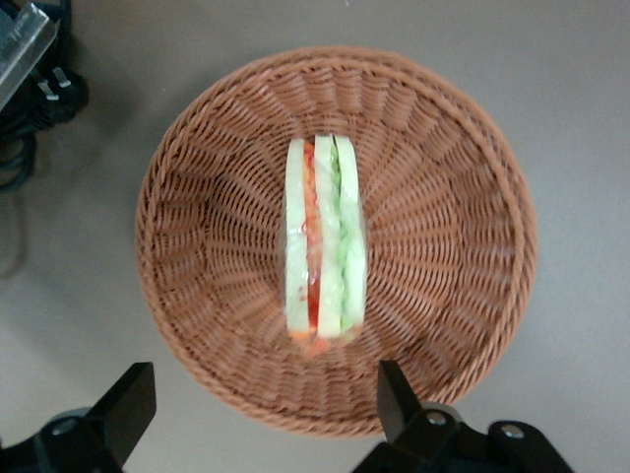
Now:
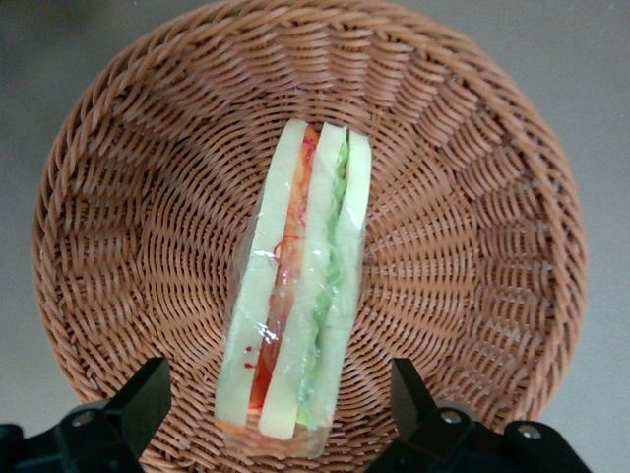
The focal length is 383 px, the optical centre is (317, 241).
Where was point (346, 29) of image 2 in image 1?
[313, 70]
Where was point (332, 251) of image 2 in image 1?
[340, 220]
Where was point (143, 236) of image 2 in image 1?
[207, 251]
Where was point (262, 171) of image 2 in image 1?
[281, 182]
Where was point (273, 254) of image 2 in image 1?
[301, 230]
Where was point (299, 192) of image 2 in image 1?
[309, 187]
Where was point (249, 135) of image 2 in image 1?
[266, 159]
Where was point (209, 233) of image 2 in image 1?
[254, 236]
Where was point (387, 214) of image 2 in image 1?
[378, 189]
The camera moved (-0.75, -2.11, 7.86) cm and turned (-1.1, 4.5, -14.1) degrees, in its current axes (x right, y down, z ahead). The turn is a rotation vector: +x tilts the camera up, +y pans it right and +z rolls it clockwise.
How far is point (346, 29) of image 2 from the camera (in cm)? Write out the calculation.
In image 1: (313, 70)
Lens distortion: small
Corrected for the turn = (313, 70) rotated by (1.1, -4.5, 14.1) degrees = (326, 62)
Shift in y = 62 - 29 = 33 px
Pixels from centre = 62 - 241 = -179 px
Depth = (focal length * move down - pixels from centre * move ahead) / shift = (383 * (-2.11) - (-179) * 7.86) / 33 = (-808.13 - (-1406.94)) / 33 = 598.81 / 33 = 18.1 cm
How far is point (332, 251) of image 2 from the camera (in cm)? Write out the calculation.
In image 1: (340, 220)
Lens distortion: small
Corrected for the turn = (340, 220) rotated by (1.1, -4.5, 14.1) degrees = (316, 215)
Shift in y = 215 - 251 = -36 px
Pixels from centre = 215 - 241 = -26 px
Depth = (focal length * move down - pixels from centre * move ahead) / shift = (383 * (-2.11) - (-26) * 7.86) / (-36) = (-808.13 - (-204.36)) / (-36) = -603.77 / (-36) = 16.8 cm
